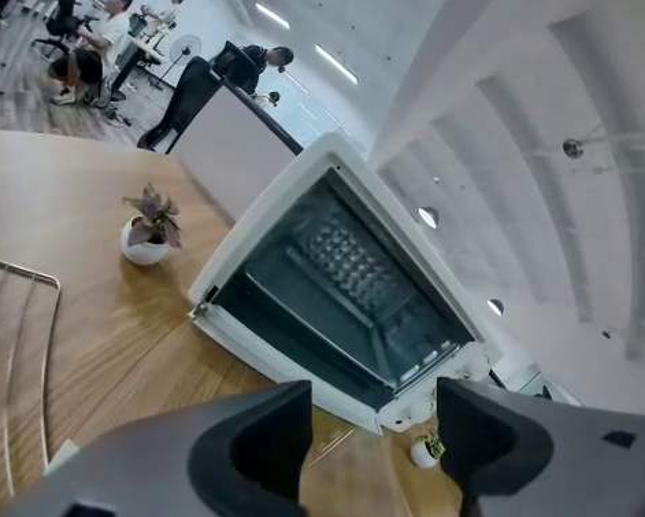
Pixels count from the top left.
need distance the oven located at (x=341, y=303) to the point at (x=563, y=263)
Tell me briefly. It comes to 473.5 cm.
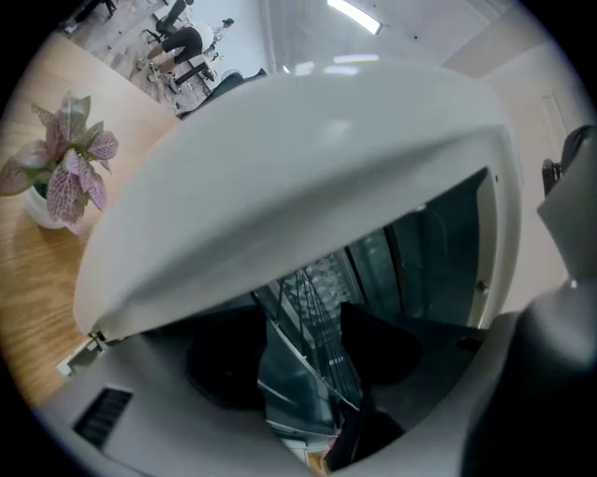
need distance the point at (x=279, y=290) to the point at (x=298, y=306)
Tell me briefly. It comes to 6.3 cm.
